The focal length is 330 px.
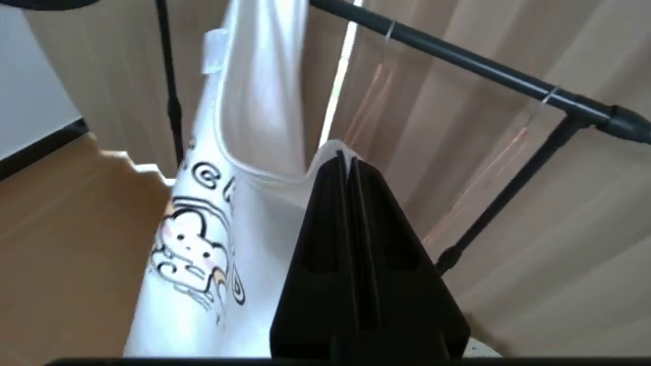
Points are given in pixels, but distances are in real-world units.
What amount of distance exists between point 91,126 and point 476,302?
1.884 meters

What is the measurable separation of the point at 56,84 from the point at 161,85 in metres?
0.794

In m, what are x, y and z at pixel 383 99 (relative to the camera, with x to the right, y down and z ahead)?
(0.153, -0.215, 0.843)

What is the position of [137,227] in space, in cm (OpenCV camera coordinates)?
(-84.0, 19.7, 148.9)

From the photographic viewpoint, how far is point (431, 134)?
831 millimetres

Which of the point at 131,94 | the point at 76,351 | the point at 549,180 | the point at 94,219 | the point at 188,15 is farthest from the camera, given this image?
the point at 94,219

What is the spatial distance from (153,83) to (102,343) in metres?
0.938

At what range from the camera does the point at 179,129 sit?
85.8 cm

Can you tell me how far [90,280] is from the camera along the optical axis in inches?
50.94

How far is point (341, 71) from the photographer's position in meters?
0.816

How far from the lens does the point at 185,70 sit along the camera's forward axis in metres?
1.073

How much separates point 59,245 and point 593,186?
5.985 ft

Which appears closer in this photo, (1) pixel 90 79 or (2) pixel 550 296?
(2) pixel 550 296

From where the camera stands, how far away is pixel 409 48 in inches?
28.13

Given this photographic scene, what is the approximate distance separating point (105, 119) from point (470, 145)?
1.559 m

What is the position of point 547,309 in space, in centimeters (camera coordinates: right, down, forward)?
(69.1, 38.9, 101.5)

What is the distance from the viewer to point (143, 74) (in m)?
1.181

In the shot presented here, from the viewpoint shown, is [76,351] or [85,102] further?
[85,102]

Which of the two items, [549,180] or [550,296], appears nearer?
[549,180]

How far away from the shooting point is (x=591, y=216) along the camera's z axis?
767 millimetres

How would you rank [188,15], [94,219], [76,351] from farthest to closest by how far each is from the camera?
[94,219]
[76,351]
[188,15]

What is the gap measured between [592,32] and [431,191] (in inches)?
20.02

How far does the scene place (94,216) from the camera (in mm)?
1483
